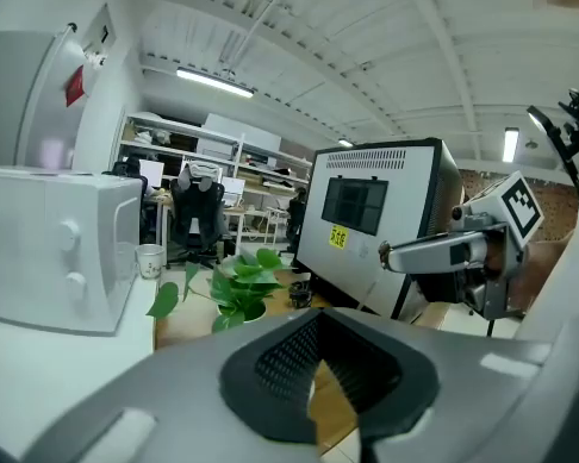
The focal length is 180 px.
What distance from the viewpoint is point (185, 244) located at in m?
1.693

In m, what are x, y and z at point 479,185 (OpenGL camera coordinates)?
(3.991, 0.975, -2.509)

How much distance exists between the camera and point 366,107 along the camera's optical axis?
7.844ft

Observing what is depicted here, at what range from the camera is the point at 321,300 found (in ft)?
1.836

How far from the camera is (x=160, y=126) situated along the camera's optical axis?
2.485 m

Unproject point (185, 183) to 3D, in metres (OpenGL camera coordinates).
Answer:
(-0.908, 0.402, -1.447)

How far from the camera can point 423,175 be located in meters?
0.297

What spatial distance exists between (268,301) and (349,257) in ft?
0.871

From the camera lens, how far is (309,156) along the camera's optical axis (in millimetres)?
4537

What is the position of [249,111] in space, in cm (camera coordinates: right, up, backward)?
(-89.3, 249.7, -333.2)

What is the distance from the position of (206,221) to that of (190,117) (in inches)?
129.43

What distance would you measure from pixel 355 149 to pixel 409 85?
2.646 m

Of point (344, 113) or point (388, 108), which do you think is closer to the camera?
point (388, 108)

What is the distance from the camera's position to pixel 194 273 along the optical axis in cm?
20.9

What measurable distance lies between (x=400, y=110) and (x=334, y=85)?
1305mm

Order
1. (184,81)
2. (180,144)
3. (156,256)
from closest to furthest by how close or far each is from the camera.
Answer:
(156,256), (184,81), (180,144)

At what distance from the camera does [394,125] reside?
112.30 inches

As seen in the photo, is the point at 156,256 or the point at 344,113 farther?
the point at 344,113

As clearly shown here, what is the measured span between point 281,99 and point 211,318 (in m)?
3.808

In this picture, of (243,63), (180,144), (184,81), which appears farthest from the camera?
(180,144)

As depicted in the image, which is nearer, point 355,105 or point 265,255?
point 265,255

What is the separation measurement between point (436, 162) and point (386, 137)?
423.7 centimetres

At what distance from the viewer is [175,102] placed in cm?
290.3
